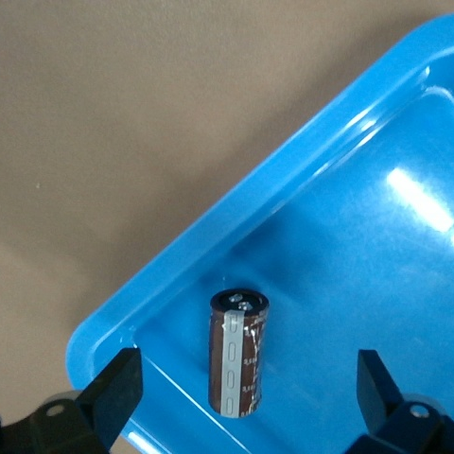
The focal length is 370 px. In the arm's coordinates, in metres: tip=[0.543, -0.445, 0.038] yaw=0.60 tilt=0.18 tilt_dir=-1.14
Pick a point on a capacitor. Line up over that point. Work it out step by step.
Capacitor: pixel (238, 353)
Spot straight below the gripper: (251, 353)
Error right in the picture ≈ -0.006 m
Error up in the picture ≈ 0.000 m
Picture right, in the arm's axes = (cos(yaw), sin(yaw)) = (cos(0.60), sin(0.60)) = (0.825, 0.565)
Picture up, in the arm's axes = (-sin(yaw), cos(yaw)) = (-0.565, 0.825)
Move = error right × picture right + error up × picture up = -0.006 × (0.825, 0.565) + 0.000 × (-0.565, 0.825) = (-0.005, -0.003) m
Target = tip + move = (0.543, -0.445) + (-0.005, -0.003) = (0.538, -0.448) m
Distance to move = √((-0.005)² + (-0.003)²) = 0.006 m
Lined up before moving (within 0.02 m)? 0.006 < 0.02, so yes
